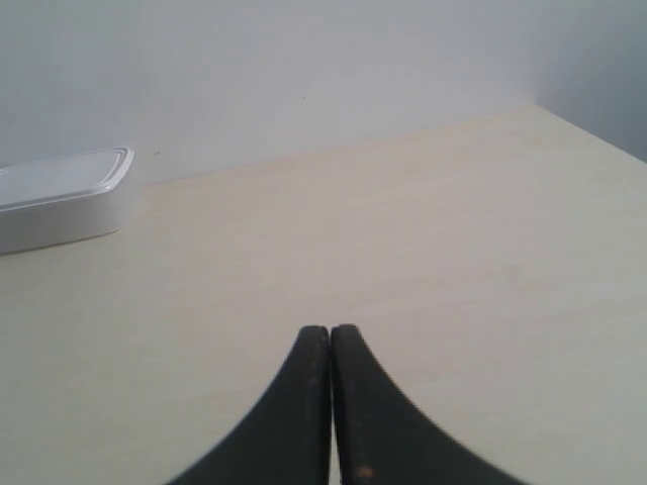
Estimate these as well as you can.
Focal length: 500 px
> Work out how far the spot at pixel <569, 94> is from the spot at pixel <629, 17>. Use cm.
About 11.9 cm.
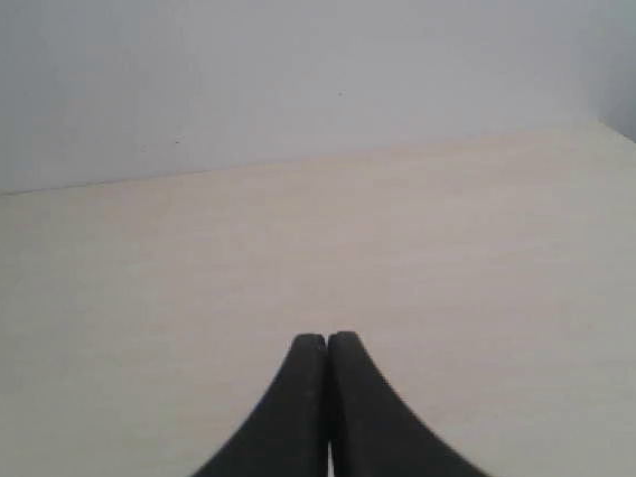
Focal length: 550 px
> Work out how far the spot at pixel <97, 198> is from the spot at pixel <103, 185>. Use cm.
About 4.2 cm.
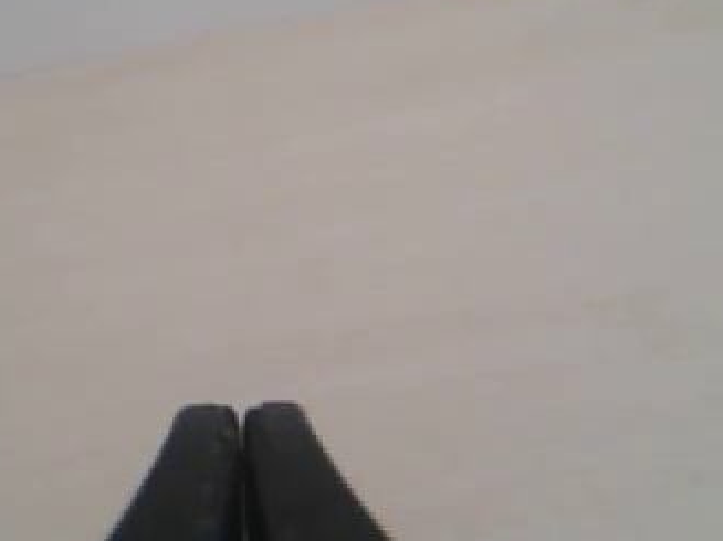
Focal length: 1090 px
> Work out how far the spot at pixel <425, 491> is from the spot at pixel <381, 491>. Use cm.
About 1.4 cm.
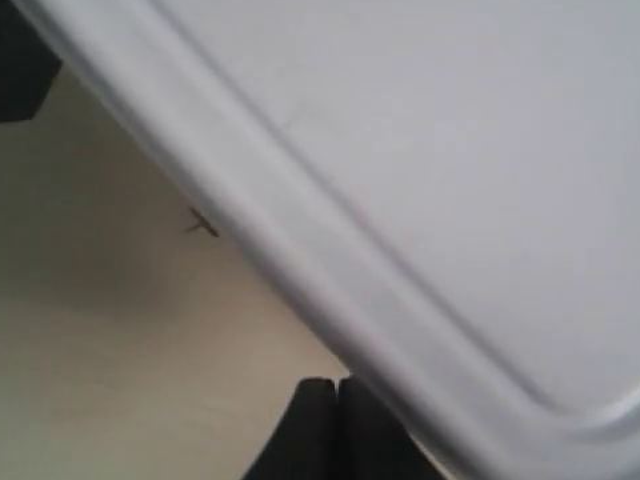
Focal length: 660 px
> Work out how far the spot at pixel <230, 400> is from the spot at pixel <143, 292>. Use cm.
About 3.3 cm.
